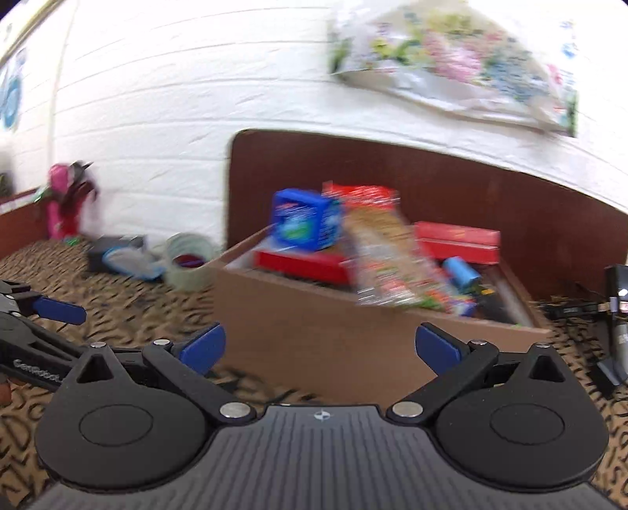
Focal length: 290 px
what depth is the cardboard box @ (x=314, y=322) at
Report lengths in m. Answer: about 0.228 metres
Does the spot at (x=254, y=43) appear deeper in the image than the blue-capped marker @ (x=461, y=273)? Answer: yep
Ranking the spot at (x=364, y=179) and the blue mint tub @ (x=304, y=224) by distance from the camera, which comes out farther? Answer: the spot at (x=364, y=179)
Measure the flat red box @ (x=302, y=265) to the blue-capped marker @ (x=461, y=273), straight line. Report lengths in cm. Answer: about 16.3 centimetres
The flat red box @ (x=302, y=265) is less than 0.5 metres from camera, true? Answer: yep
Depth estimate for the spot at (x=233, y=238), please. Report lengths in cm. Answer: about 51.7 centimetres
